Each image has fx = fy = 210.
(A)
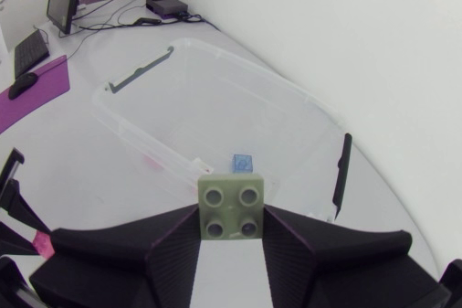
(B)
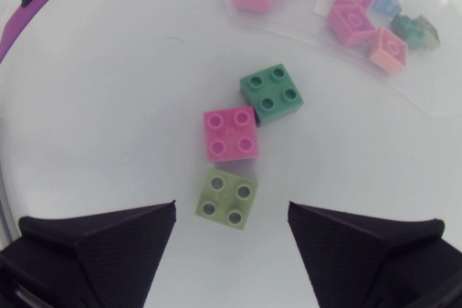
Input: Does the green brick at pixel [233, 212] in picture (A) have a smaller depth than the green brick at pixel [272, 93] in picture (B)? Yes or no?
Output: yes
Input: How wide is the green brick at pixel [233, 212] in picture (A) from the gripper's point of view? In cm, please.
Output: 3.0 cm
